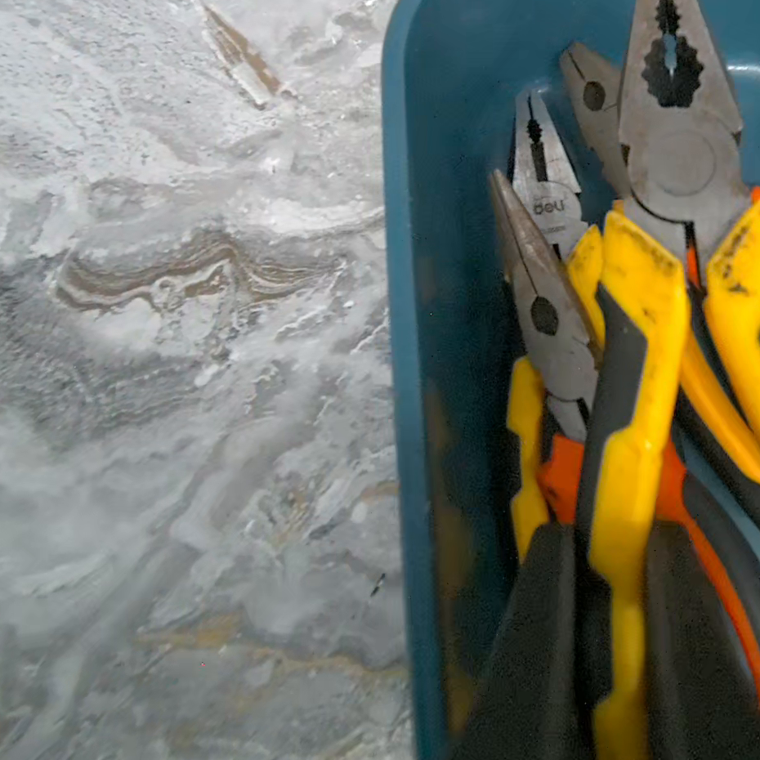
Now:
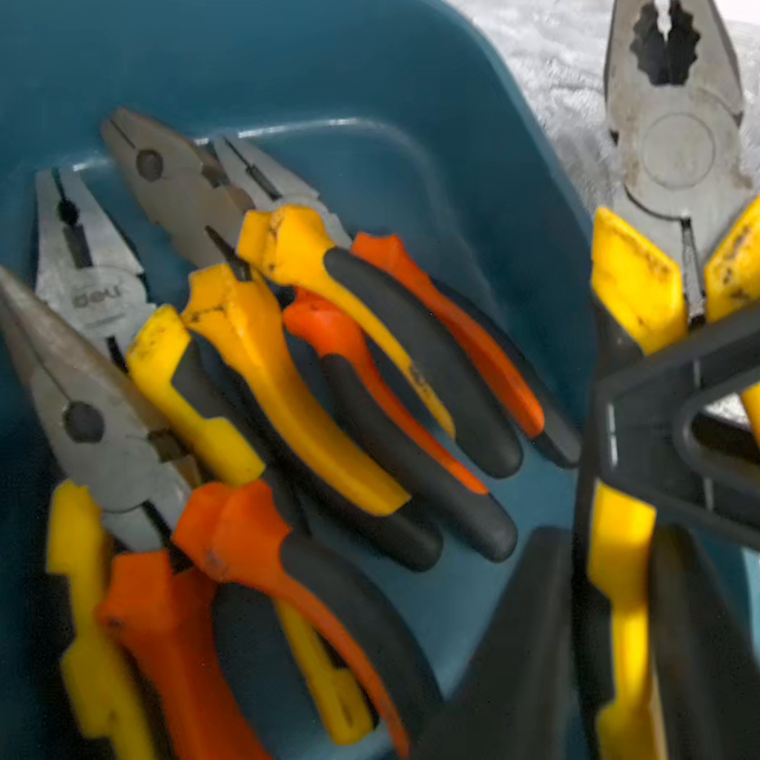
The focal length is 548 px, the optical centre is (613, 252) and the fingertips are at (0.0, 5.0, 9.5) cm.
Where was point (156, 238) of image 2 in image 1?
[590, 162]
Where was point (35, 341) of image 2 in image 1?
[519, 239]
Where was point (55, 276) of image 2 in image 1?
[524, 184]
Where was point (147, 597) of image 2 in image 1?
[573, 480]
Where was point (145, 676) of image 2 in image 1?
[562, 542]
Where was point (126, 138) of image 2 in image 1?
[578, 69]
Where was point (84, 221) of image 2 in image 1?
[544, 140]
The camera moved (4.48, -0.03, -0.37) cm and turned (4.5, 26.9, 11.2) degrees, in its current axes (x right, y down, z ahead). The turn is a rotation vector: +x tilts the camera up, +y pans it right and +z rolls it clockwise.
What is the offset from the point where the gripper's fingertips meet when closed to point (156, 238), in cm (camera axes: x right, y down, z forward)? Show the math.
Match in image 1: (590, 162)
Lens distortion: small
Without the rotation = (590, 162) rotated by (-4.5, -26.9, -11.2) degrees = (292, 231)
Shift in x = 292 − 156 = 136 px
Pixels from centre = 292 − 613 = -321 px
Depth = (focal length × move right − pixels from centre × move ahead) ÷ shift = (548 × 4.48 − (-321) × (-0.37)) ÷ 136 = (2455.04 − 118.77) ÷ 136 = 2336.27 ÷ 136 = 17.2 cm
Right of the camera = (x − centre x) × depth ÷ focal length = (156 − 613) × 17.2 ÷ 548 = -14.3 cm
Down from the camera = (y − centre y) × depth ÷ focal length = (238 − 252) × 17.2 ÷ 548 = -0.4 cm
From the fingertips = (right, down, depth) − fingertips = (-14.3, -0.4, 17.2) − (0.0, 5.0, 9.5) = (-14.3, -5.4, 7.7) cm
Between the fingers? no
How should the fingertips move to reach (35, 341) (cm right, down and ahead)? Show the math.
Match in image 1: (519, 239)
Lens distortion: small
Without the rotation = (519, 239) rotated by (-4.5, -26.9, -11.2) degrees = (210, 337)
Shift in x = 210 − 35 = 175 px
Pixels from centre = 210 − 613 = -403 px
Depth = (focal length × move right − pixels from centre × move ahead) ÷ shift = (548 × 4.48 − (-403) × (-0.37)) ÷ 175 = (2455.04 − 149.11) ÷ 175 = 2305.93 ÷ 175 = 13.2 cm
Right of the camera ≈ -14.0 cm
Down from the camera ≈ 2.0 cm
From the fingertips = (right, down, depth) − fingertips = (-14.0, 2.0, 13.2) − (0.0, 5.0, 9.5) = (-14.0, -3.0, 3.7) cm
Between the fingers? no
